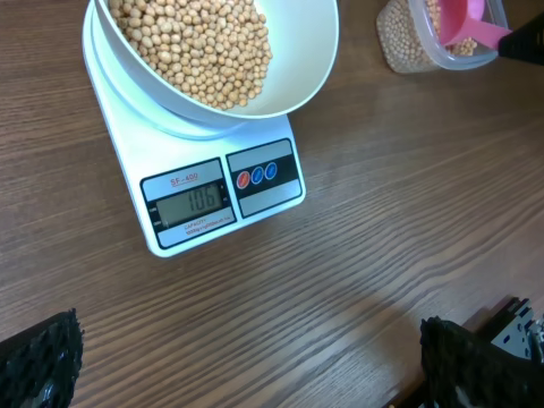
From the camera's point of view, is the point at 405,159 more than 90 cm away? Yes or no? no
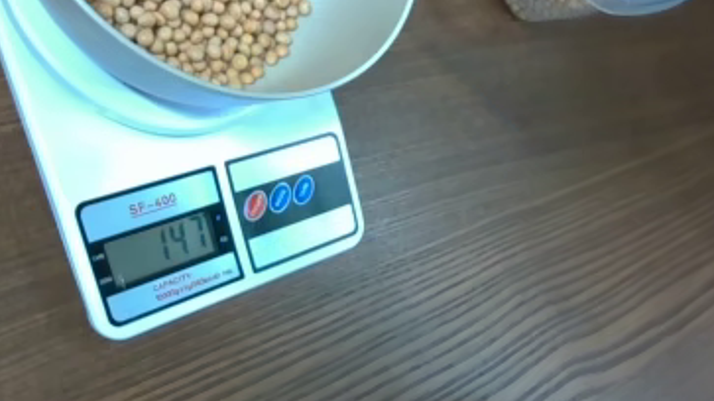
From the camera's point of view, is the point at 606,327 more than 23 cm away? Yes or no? yes
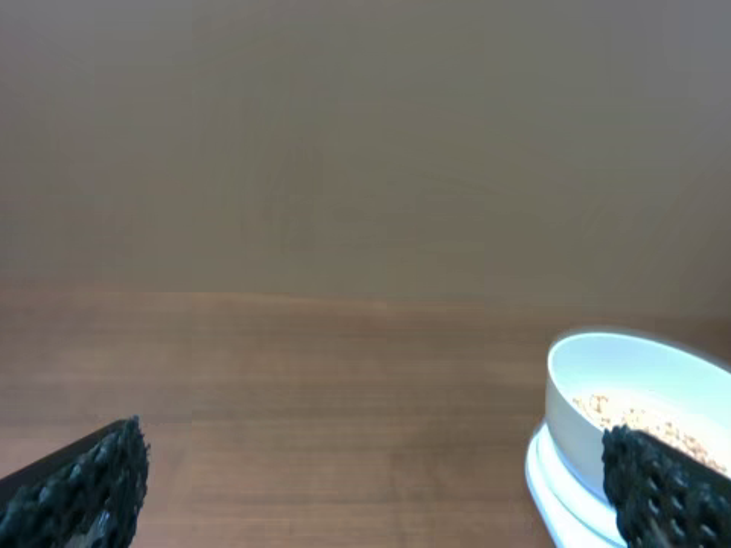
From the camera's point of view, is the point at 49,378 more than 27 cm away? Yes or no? yes
